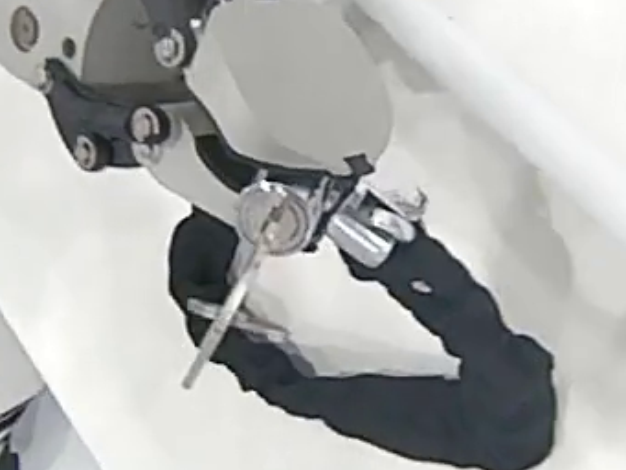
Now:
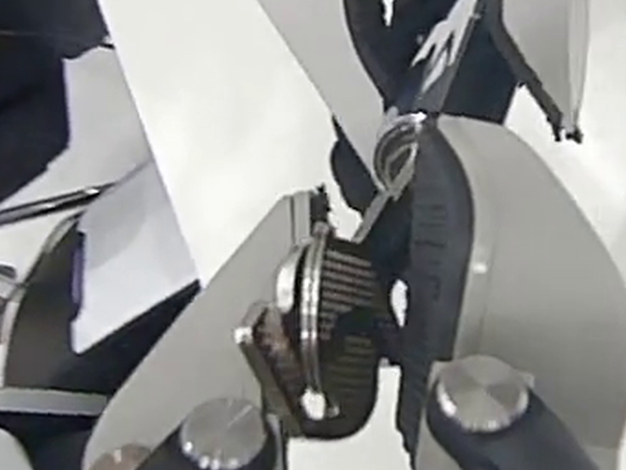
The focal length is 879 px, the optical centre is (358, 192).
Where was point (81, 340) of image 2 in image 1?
out of view
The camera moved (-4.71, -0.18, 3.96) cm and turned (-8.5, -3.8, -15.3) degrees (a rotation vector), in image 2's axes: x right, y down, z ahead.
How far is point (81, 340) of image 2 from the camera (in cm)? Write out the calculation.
Same point in image 1: out of view, so can't triangulate
Depth: about 84.8 cm
